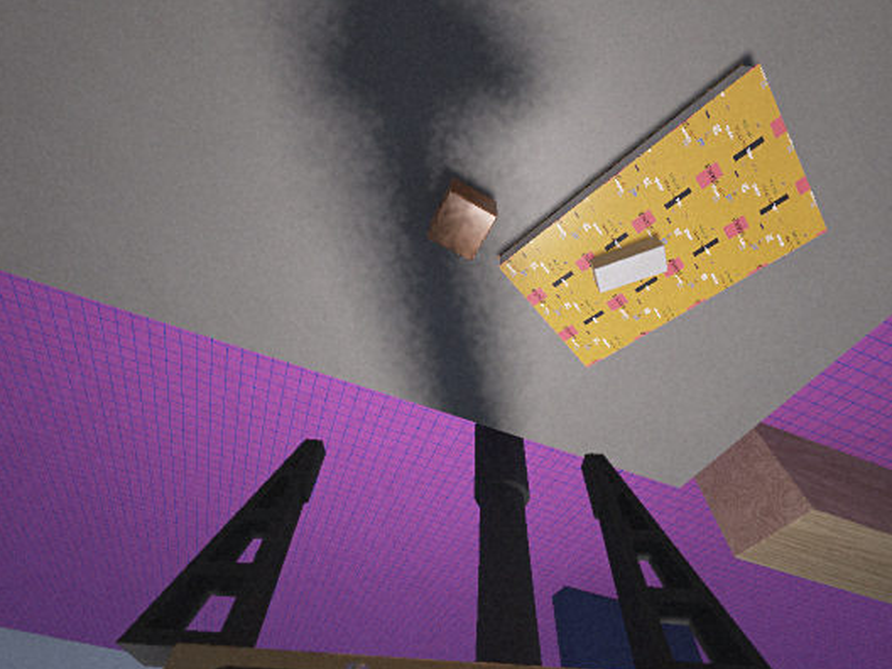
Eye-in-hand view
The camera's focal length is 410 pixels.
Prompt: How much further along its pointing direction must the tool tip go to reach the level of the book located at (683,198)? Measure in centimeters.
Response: roughly 29.1 centimeters

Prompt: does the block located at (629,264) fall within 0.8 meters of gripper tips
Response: yes

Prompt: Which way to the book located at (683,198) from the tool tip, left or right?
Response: right

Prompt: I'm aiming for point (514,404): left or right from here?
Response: right

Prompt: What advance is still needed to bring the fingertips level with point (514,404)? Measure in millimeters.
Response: roughly 317 millimeters

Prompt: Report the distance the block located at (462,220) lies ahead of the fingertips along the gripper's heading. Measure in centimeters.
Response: roughly 27.3 centimeters

